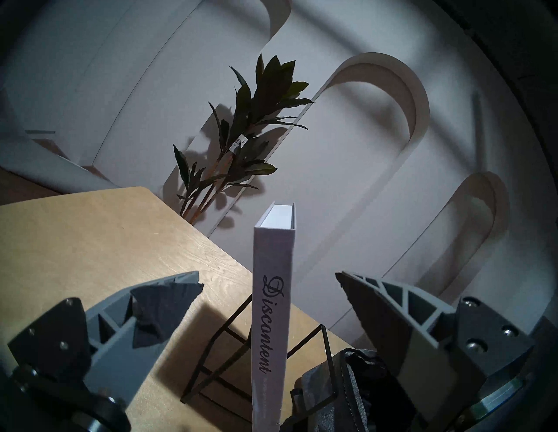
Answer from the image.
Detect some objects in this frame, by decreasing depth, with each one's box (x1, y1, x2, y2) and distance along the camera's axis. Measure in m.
1. green leafy plant: [174, 54, 312, 224], 1.325 m
2. white book: [252, 202, 296, 432], 0.147 m

